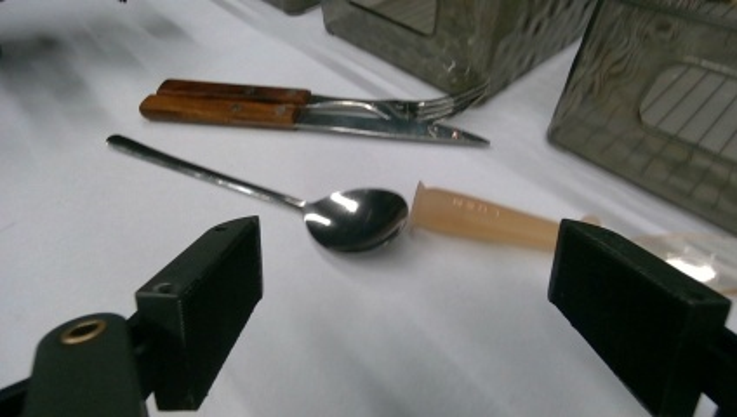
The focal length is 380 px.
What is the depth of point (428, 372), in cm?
13.1
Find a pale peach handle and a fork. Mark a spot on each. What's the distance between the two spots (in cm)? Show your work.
Pale peach handle: at (451, 212), depth ≈ 15.8 cm
Fork: at (426, 110), depth ≈ 22.0 cm
Difference across the image ≈ 5.9 cm
Depth difference = 22.0 − 15.8 = 6.2 cm
Distance = √(difference across the image² + depth difference²) = √(5.9² + 6.2²) = 8.6 cm
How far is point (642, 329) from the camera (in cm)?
7.0
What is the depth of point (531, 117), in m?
0.217
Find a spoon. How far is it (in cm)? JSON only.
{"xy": [353, 221], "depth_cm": 15.4}
